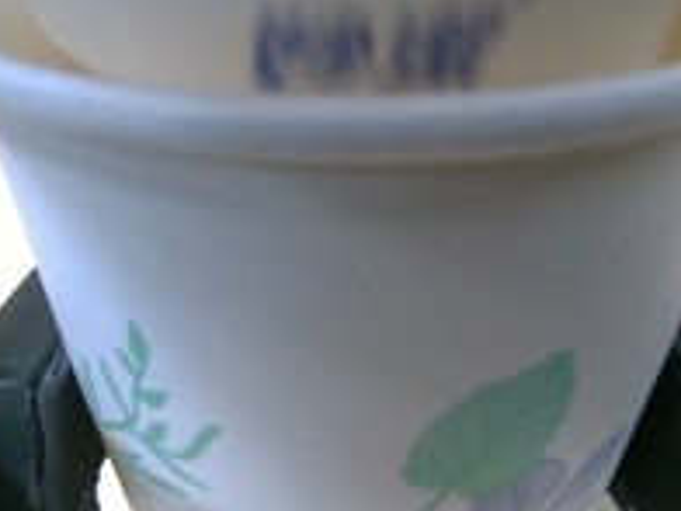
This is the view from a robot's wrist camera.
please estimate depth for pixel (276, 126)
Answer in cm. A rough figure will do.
approx. 4 cm
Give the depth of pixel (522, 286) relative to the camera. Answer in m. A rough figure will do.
approx. 0.05 m
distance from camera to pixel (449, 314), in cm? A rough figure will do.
approx. 5 cm
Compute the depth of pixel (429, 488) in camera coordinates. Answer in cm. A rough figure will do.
approx. 6 cm
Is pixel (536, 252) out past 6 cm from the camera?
no
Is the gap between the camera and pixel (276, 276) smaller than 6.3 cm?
yes
